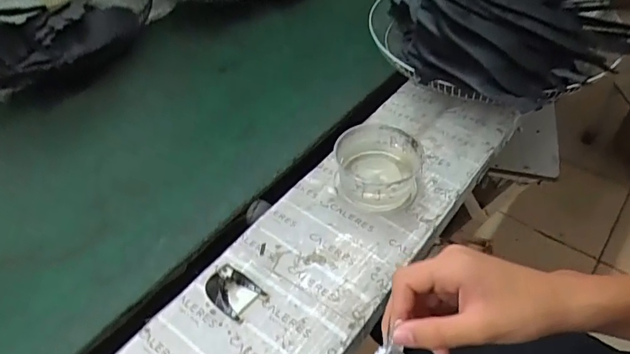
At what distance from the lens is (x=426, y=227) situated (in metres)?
0.614

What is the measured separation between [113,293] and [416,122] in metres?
0.513

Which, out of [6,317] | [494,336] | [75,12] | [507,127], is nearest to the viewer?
[494,336]

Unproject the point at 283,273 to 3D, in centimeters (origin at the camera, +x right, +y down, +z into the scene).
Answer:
(-3.9, 11.8, 57.6)

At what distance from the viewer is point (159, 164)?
0.819 meters

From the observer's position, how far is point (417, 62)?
801 millimetres

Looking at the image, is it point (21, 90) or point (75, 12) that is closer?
point (21, 90)

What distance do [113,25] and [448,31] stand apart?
0.720 metres

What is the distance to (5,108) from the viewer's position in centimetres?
79.9

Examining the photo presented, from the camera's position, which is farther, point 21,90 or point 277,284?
point 21,90

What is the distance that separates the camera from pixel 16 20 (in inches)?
40.48

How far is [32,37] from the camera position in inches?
35.55

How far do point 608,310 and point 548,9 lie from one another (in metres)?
0.659

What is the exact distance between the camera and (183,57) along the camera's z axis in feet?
3.783

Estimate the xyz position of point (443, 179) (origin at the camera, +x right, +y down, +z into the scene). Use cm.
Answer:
(18.4, 0.3, 67.2)

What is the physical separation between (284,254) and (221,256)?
80mm

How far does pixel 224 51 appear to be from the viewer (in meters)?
1.089

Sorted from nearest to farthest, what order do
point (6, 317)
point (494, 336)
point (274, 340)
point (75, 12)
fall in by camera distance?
point (494, 336), point (274, 340), point (6, 317), point (75, 12)

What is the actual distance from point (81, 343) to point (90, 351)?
0.062 ft

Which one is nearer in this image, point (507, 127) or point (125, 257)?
point (125, 257)

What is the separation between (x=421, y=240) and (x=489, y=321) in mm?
279

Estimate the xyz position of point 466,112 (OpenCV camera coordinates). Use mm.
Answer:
(248, -106, 769)

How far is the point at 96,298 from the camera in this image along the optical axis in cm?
59.0
